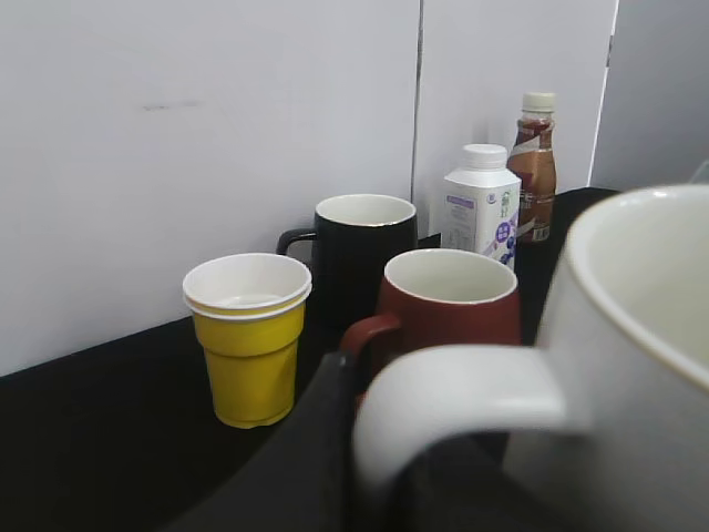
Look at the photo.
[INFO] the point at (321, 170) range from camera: 0.501m.
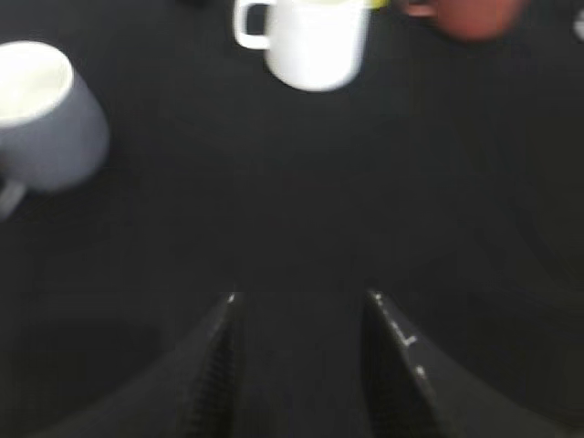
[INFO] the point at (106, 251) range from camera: 0.325m.
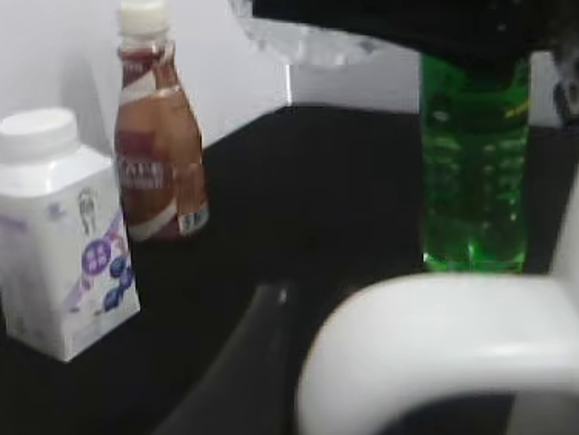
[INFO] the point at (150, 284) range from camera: 0.397m.
